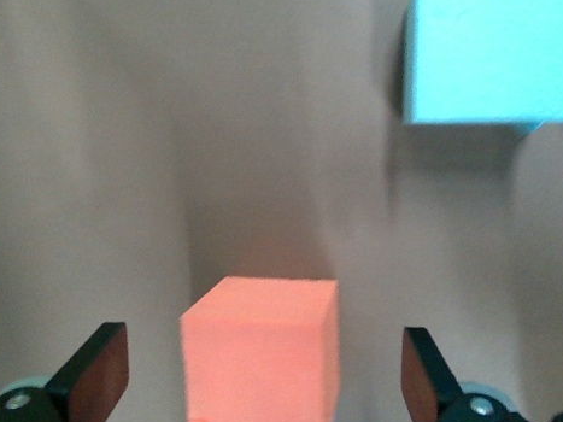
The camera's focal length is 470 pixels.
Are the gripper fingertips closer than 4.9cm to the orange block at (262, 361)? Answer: yes
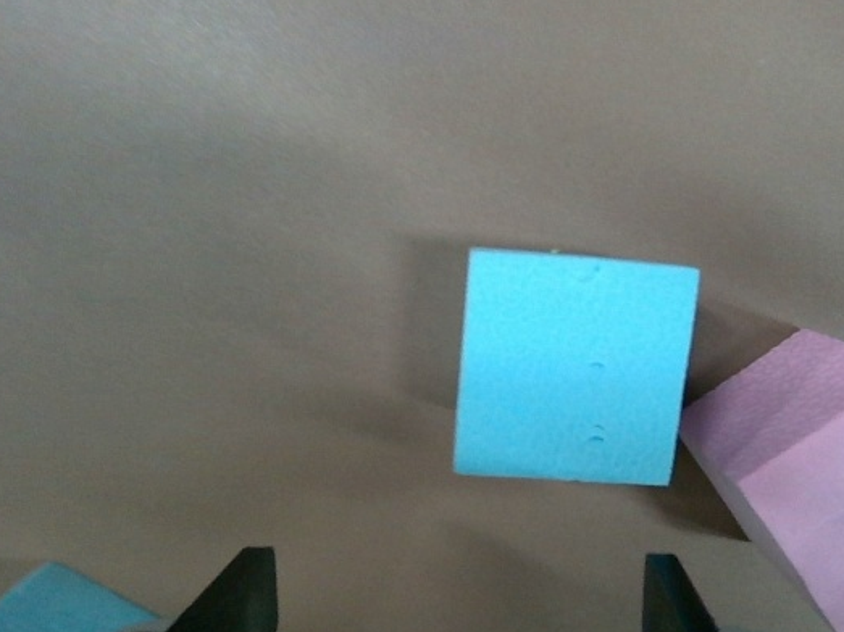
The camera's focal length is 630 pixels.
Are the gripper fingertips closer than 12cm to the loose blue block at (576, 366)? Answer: yes
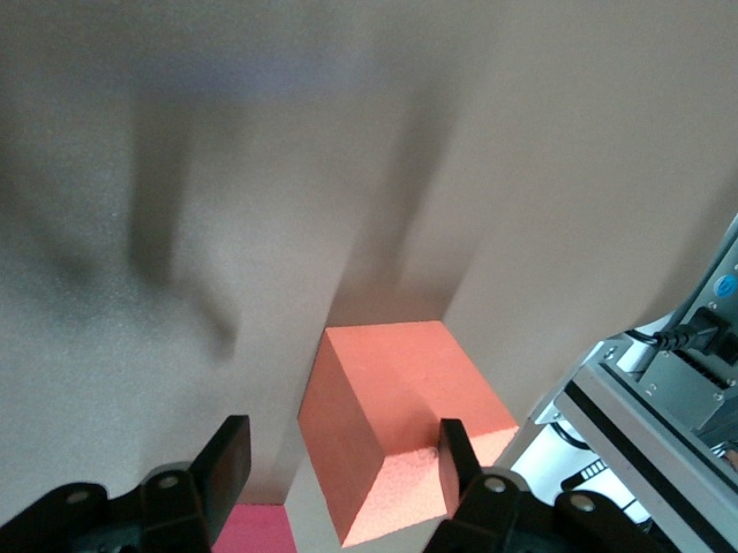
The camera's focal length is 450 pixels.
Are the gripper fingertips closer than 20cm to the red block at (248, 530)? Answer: yes
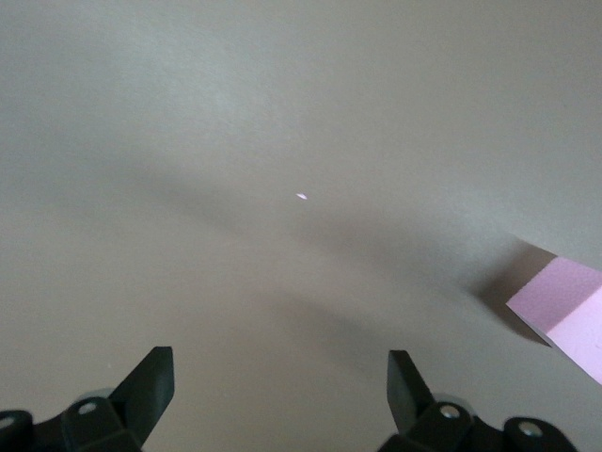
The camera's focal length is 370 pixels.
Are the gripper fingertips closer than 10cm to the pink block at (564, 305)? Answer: no
